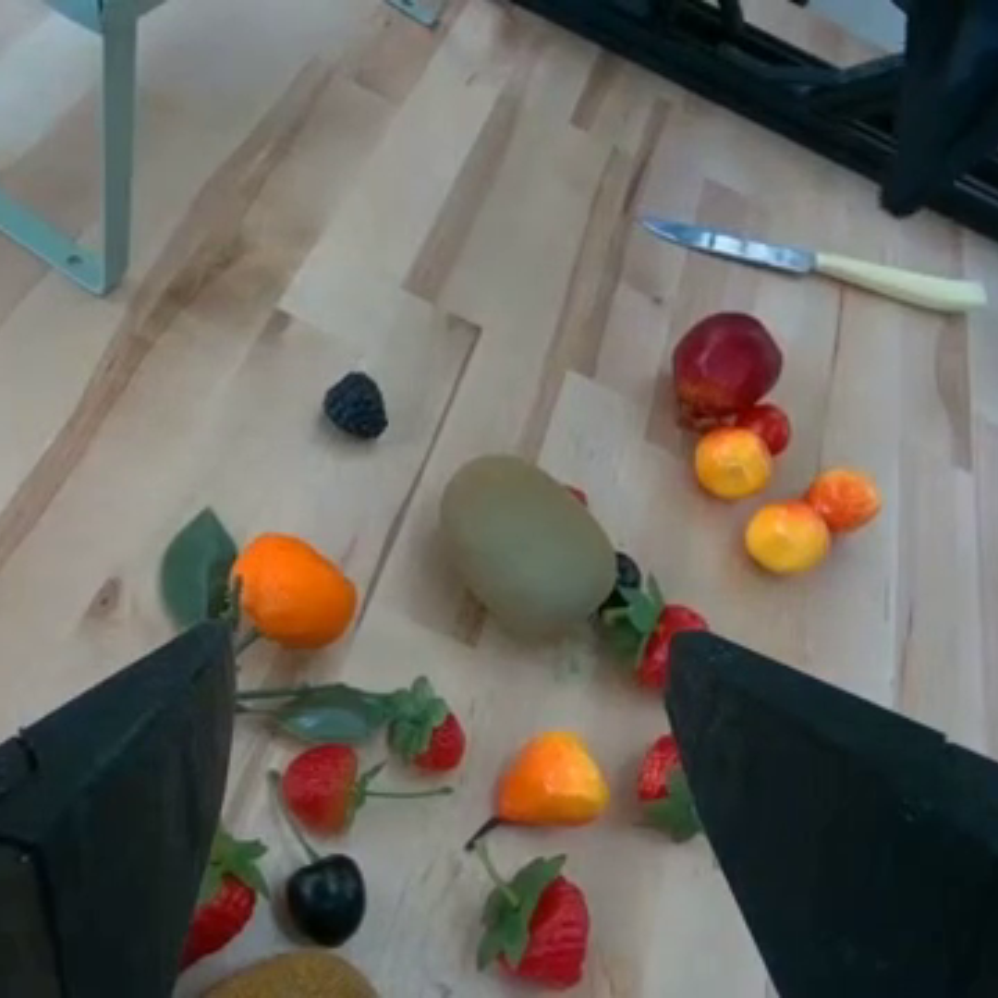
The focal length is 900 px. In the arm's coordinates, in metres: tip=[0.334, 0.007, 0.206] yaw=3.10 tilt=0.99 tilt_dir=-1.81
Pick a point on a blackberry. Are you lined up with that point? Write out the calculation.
Blackberry: at (353, 408)
Going straight down, the gripper lands at: (227, 928)
Error right in the picture ≈ 0.031 m
Error up in the picture ≈ 0.190 m
Picture right, in the arm's axes = (cos(yaw), sin(yaw)) = (cos(3.10), sin(3.10)) = (-0.999, 0.042)
Picture up, in the arm's axes = (-sin(yaw), cos(yaw)) = (-0.042, -0.999)
Move = error right * picture right + error up * picture up = 0.031 * (-0.999, 0.042) + 0.190 * (-0.042, -0.999) = (-0.039, -0.189) m
New position = tip + move = (0.334, 0.007) + (-0.039, -0.189) = (0.295, -0.182) m
Distance to move = sqrt((-0.039)^2 + (-0.189)^2) = 0.193 m
Lined up (within 0.02 m)? 0.193 >= 0.02, so no
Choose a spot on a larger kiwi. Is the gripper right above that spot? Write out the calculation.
Larger kiwi: at (528, 541)
Going straight down, the gripper lands at: (227, 928)
Error right in the picture ≈ 0.091 m
Error up in the picture ≈ 0.126 m
Picture right, in the arm's axes = (cos(yaw), sin(yaw)) = (cos(3.10), sin(3.10)) = (-0.999, 0.042)
Picture up, in the arm's axes = (-sin(yaw), cos(yaw)) = (-0.042, -0.999)
Move = error right * picture right + error up * picture up = 0.091 * (-0.999, 0.042) + 0.126 * (-0.042, -0.999) = (-0.096, -0.122) m
New position = tip + move = (0.334, 0.007) + (-0.096, -0.122) = (0.238, -0.115) m
Distance to move = sqrt((-0.096)^2 + (-0.122)^2) = 0.155 m
Lined up (within 0.02 m)? 0.155 >= 0.02, so no
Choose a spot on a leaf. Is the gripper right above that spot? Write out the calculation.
Leaf: at (198, 569)
Going straight down, the gripper lands at: (227, 928)
Error right in the picture ≈ -0.020 m
Error up in the picture ≈ 0.117 m
Picture right, in the arm's axes = (cos(yaw), sin(yaw)) = (cos(3.10), sin(3.10)) = (-0.999, 0.042)
Picture up, in the arm's axes = (-sin(yaw), cos(yaw)) = (-0.042, -0.999)
Move = error right * picture right + error up * picture up = -0.020 * (-0.999, 0.042) + 0.117 * (-0.042, -0.999) = (0.015, -0.118) m
New position = tip + move = (0.334, 0.007) + (0.015, -0.118) = (0.349, -0.111) m
Distance to move = sqrt(0.015^2 + (-0.118)^2) = 0.119 m
Lined up (within 0.02 m)? 0.119 >= 0.02, so no
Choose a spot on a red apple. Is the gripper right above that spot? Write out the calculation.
Red apple: at (730, 361)
Going straight down, the gripper lands at: (227, 928)
Error right in the picture ≈ 0.198 m
Error up in the picture ≈ 0.237 m
Picture right, in the arm's axes = (cos(yaw), sin(yaw)) = (cos(3.10), sin(3.10)) = (-0.999, 0.042)
Picture up, in the arm's axes = (-sin(yaw), cos(yaw)) = (-0.042, -0.999)
Move = error right * picture right + error up * picture up = 0.198 * (-0.999, 0.042) + 0.237 * (-0.042, -0.999) = (-0.208, -0.228) m
New position = tip + move = (0.334, 0.007) + (-0.208, -0.228) = (0.126, -0.221) m
Distance to move = sqrt((-0.208)^2 + (-0.228)^2) = 0.309 m
Lined up (within 0.02 m)? 0.309 >= 0.02, so no
